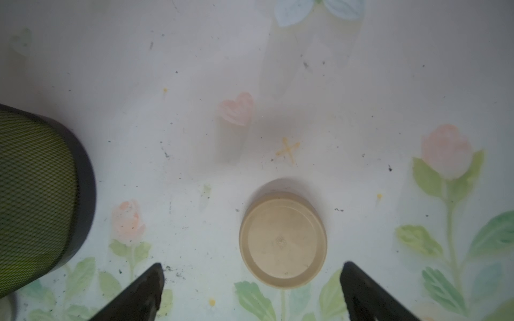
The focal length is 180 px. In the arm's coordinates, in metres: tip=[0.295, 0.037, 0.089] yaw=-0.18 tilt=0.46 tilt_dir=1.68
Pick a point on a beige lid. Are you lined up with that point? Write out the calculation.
Beige lid: pixel (282, 235)
Where the gripper would land: (265, 220)
Offset right in the image ≈ 0.017 m
Offset up in the image ≈ -0.014 m
Image right, in the arm's axes = (cos(yaw), sin(yaw)) = (cos(-0.18), sin(-0.18)) = (0.984, -0.179)
Image up, in the arm's axes = (-sin(yaw), cos(yaw)) = (0.179, 0.984)
Move = offset right × image right + offset up × image up = 0.017 × (0.984, -0.179) + (-0.014) × (0.179, 0.984) = (0.014, -0.017) m
New position = tip + move = (0.295, 0.037) + (0.014, -0.017) = (0.309, 0.020) m
Length of the move = √(0.014² + (-0.017)²) = 0.022 m
Lined up (within 0.02 m)? 0.022 ≥ 0.02, so no
